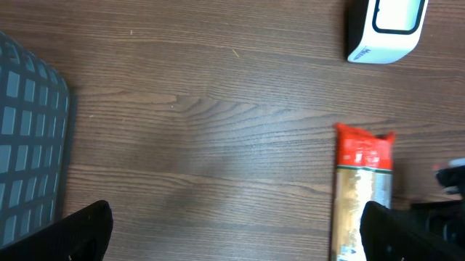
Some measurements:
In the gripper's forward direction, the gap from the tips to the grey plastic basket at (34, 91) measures 18.7 centimetres.
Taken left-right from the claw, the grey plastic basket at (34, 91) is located 22.7 centimetres left.
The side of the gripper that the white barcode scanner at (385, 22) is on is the right.
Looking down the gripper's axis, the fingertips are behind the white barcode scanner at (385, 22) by 31.1 centimetres.
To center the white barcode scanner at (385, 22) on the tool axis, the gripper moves 22.4 centimetres right and 6.6 centimetres up.
